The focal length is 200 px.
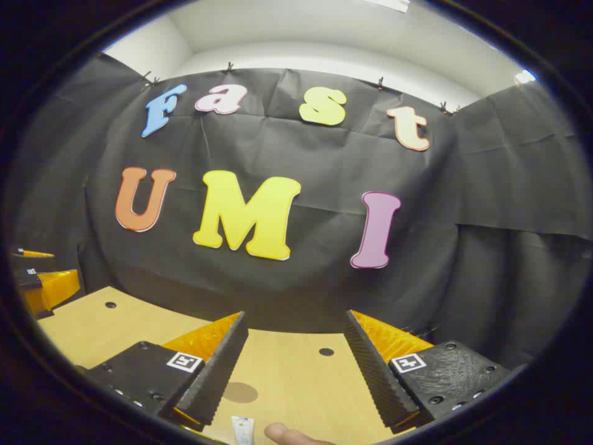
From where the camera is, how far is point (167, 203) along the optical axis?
0.661 meters

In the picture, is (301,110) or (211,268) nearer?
(211,268)

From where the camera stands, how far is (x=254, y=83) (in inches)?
30.18

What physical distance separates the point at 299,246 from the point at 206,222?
0.355 meters

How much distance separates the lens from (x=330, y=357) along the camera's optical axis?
0.508 metres

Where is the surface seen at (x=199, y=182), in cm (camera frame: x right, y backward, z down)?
(-37.3, -69.3, -17.7)

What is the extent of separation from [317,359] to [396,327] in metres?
0.403

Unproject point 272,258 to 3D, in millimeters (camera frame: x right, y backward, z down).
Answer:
(-84, -669, 138)

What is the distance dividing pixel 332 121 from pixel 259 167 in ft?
1.376

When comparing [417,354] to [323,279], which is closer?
[417,354]

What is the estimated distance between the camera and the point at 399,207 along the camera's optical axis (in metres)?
0.709

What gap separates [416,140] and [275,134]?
0.674m

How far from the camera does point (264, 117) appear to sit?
0.755 m

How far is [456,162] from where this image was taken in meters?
0.737

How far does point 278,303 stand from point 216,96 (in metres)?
1.096

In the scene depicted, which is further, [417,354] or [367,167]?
[367,167]

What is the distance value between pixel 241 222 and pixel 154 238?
1.220 ft

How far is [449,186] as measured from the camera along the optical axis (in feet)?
2.396

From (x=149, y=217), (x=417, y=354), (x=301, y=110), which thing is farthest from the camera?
(x=301, y=110)

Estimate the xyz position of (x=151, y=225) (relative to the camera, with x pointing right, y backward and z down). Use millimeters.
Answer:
(-577, -637, 7)

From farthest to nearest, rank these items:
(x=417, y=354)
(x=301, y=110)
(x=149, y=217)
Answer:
(x=301, y=110)
(x=149, y=217)
(x=417, y=354)

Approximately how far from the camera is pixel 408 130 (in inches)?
30.72

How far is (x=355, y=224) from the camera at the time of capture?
0.689 m
